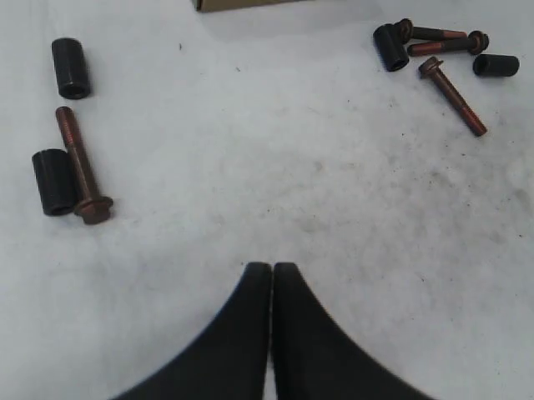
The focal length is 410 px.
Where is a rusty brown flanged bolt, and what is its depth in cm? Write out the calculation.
Position in the image: (429, 70)
Edge pixels: (425, 61), (485, 126)
Apparent size = sqrt((485 - 425)^2 + (126 - 61)^2) = 88 px
True size ≈ 7.0 cm
Distance = focal length * true size / apparent size = 410 * 7.0 / 88 = 32.6 cm
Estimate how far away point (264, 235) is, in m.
0.257
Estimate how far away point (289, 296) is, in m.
0.094
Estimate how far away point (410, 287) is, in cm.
27.2
